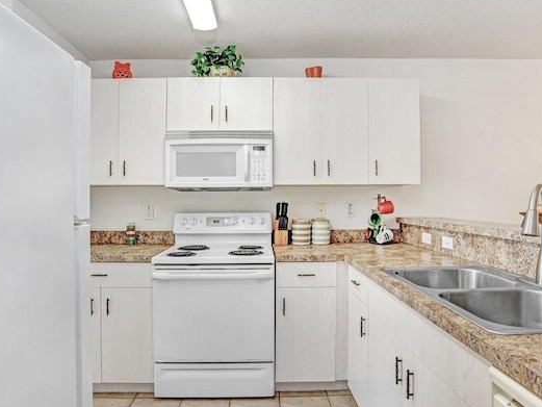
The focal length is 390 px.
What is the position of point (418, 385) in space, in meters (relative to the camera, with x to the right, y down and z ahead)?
(0.52, 0.65, 1.41)

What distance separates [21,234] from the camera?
72cm

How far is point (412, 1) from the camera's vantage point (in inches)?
89.1

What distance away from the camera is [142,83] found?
2.78m

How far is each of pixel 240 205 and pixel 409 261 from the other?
4.70 ft

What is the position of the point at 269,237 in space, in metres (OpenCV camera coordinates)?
(-0.01, 0.26, 3.00)

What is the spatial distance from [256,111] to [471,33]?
158 cm

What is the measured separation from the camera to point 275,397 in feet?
8.23

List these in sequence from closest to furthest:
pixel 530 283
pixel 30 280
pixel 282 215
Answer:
pixel 30 280
pixel 530 283
pixel 282 215

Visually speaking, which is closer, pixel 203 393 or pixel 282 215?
pixel 203 393

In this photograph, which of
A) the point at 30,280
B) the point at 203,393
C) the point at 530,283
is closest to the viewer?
the point at 30,280

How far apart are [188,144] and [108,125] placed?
1.97 feet

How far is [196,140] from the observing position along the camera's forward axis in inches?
107

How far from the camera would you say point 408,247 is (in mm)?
2801

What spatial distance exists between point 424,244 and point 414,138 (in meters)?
0.75

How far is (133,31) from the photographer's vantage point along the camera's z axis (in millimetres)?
2633

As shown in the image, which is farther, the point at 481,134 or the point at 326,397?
the point at 481,134

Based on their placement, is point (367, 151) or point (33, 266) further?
point (367, 151)

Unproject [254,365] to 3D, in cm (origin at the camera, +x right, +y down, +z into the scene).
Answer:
(-10, 101, 245)

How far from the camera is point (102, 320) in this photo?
2.52 m

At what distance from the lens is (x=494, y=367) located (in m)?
0.93

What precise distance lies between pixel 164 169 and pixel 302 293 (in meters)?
1.27

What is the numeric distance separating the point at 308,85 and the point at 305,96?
0.25ft
